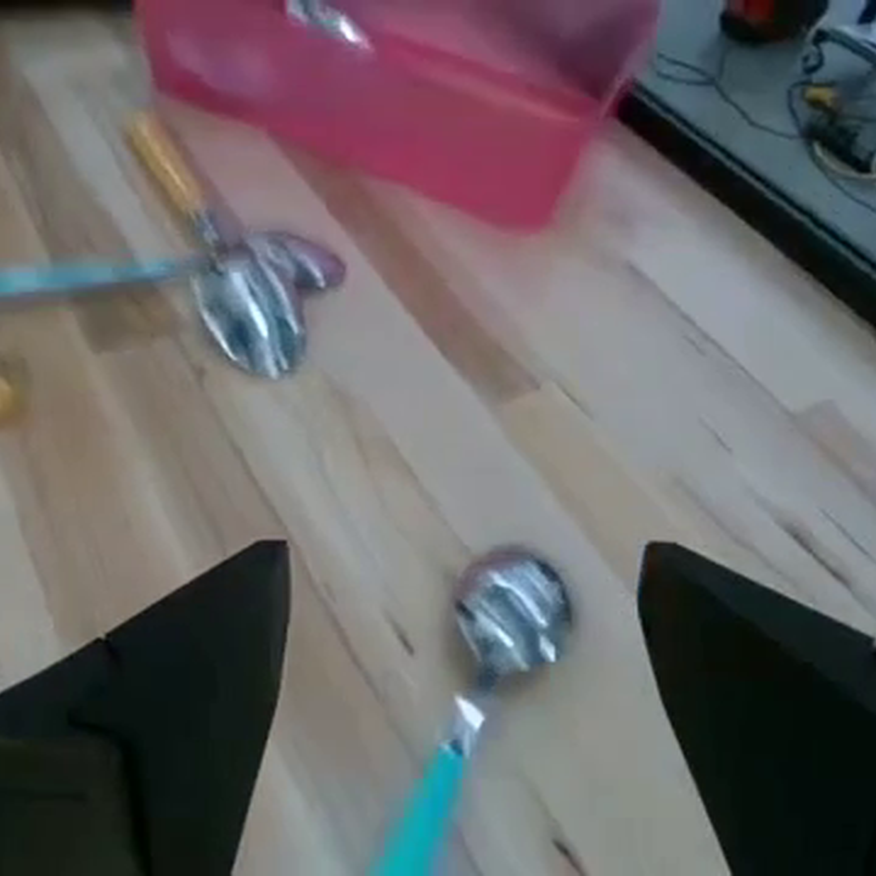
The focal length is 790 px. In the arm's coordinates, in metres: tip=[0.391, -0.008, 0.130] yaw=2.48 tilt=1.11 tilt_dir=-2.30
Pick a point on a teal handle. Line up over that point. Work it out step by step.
Teal handle: pixel (419, 835)
Spot straight below the gripper: (369, 855)
Error right in the picture ≈ 0.014 m
Error up in the picture ≈ 0.005 m
Picture right, in the arm's axes = (cos(yaw), sin(yaw)) = (cos(2.48), sin(2.48)) = (-0.789, 0.614)
Picture up, in the arm's axes = (-sin(yaw), cos(yaw)) = (-0.614, -0.789)
Move = error right × picture right + error up × picture up = 0.014 × (-0.789, 0.614) + 0.005 × (-0.614, -0.789) = (-0.014, 0.005) m
Target = tip + move = (0.391, -0.008) + (-0.014, 0.005) = (0.377, -0.003) m
Length of the move = √((-0.014)² + 0.005²) = 0.015 m
Lined up already (within 0.02 m)? 0.015 < 0.02, so yes
